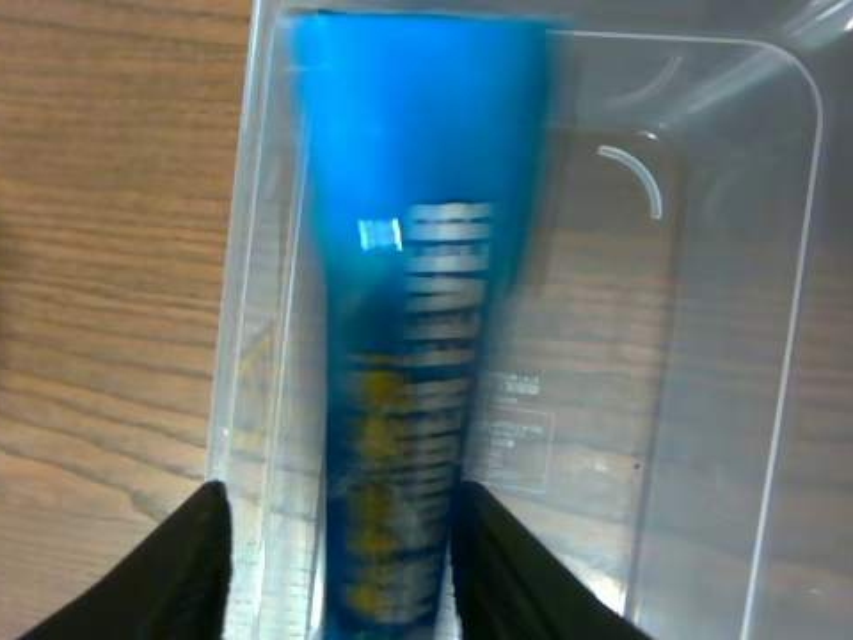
Which way is the blue box at (413, 354) from the hand, and how far along each of the hand's axes?
11 mm to the right, 31 mm up and 4 mm forward from the fingertips.
